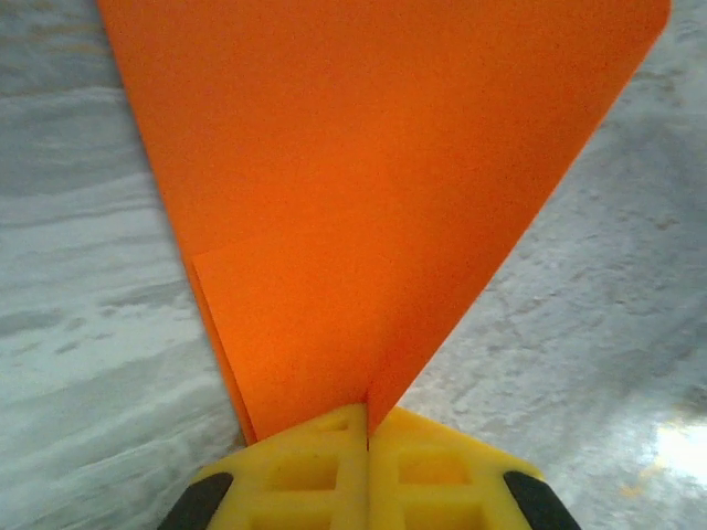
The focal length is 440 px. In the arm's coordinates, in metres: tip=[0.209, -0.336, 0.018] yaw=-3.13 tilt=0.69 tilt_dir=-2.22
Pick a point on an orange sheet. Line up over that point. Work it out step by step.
Orange sheet: pixel (357, 155)
Going straight down, the gripper lands at: (358, 424)
Offset right in the image ≈ -0.002 m
Offset up in the image ≈ 0.060 m
Image right, in the arm's axes = (cos(yaw), sin(yaw)) = (cos(-3.13), sin(-3.13)) = (-1.000, -0.012)
Image up, in the arm's axes = (-sin(yaw), cos(yaw)) = (0.012, -1.000)
Move = offset right × image right + offset up × image up = -0.002 × (-1.000, -0.012) + 0.060 × (0.012, -1.000) = (0.003, -0.060) m
Target = tip + move = (0.209, -0.336) + (0.003, -0.060) = (0.212, -0.396) m
Distance to move = √(0.003² + (-0.060)²) = 0.060 m
Lined up already (within 0.02 m)? 0.060 ≥ 0.02, so no
